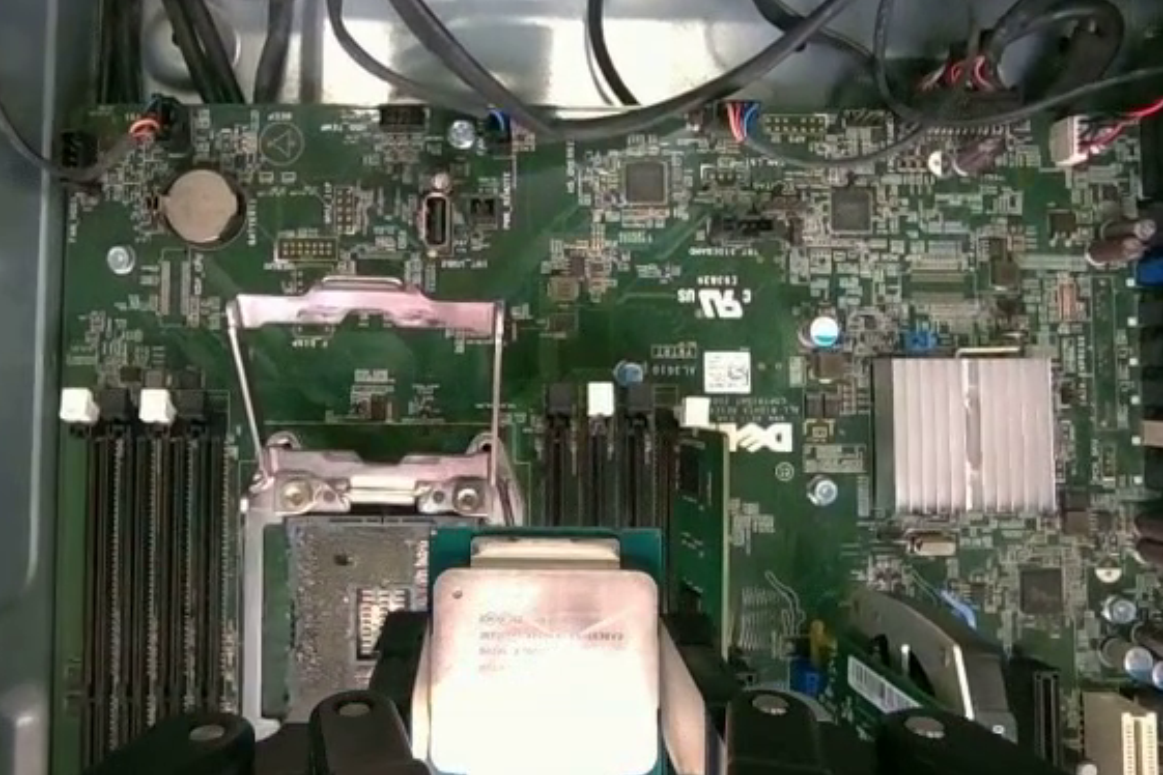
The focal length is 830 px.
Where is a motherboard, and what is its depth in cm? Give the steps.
Position in the image: (718, 307)
Endpoints: (61, 445), (1138, 425)
Size in the image = sqrt((1138 - 61)^2 + (445 - 425)^2) = 1077 px
Physical size ≈ 29.8 cm
Distance from the camera = focal length * physical size / size in the image = 830 * 29.8 / 1077 = 23.0 cm
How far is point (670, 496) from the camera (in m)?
0.22
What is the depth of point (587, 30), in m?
0.24
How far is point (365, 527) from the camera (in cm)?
22.0
